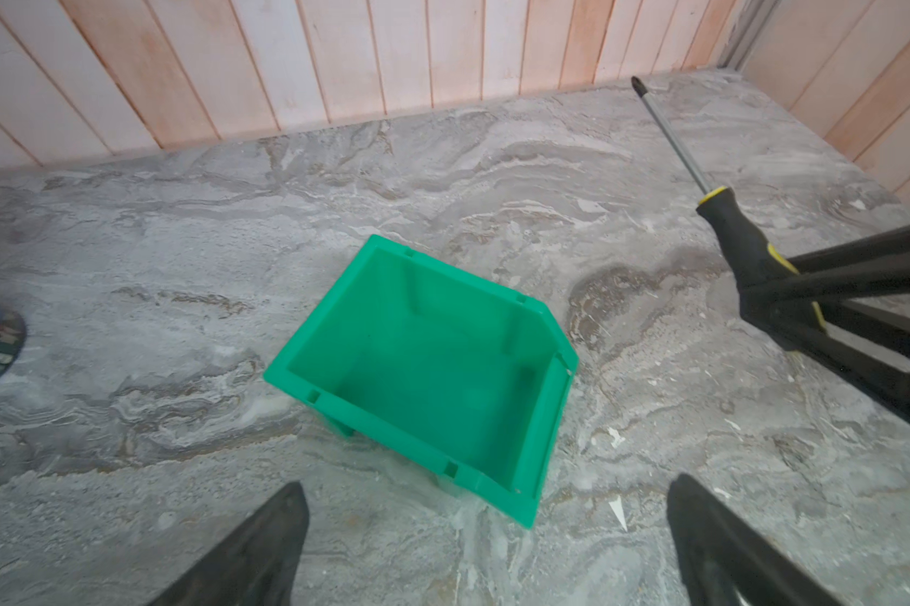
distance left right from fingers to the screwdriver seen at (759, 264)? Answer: right: 12.0 cm
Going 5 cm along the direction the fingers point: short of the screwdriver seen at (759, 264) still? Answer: yes
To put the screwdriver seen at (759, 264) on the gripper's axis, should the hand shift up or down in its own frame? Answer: up
